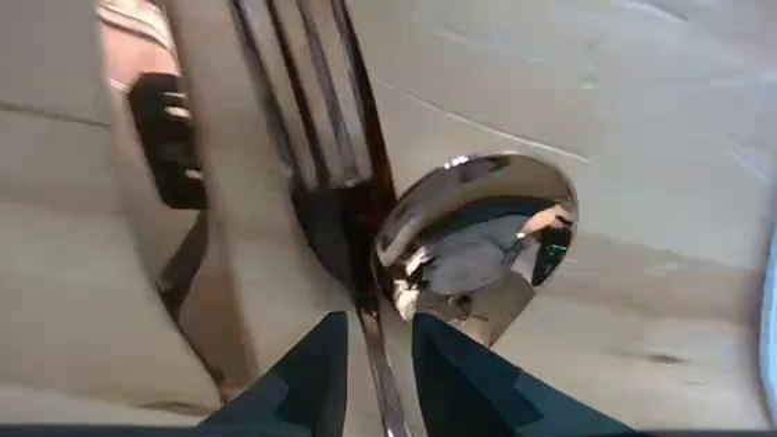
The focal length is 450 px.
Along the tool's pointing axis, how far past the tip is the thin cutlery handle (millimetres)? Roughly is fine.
14 mm
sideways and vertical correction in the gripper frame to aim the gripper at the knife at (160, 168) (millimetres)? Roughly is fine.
left 50 mm; up 39 mm
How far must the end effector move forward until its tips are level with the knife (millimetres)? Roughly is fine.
5 mm
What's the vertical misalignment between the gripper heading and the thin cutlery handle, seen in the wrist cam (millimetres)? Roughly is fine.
down 13 mm
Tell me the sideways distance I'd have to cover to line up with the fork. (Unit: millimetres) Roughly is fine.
left 10 mm
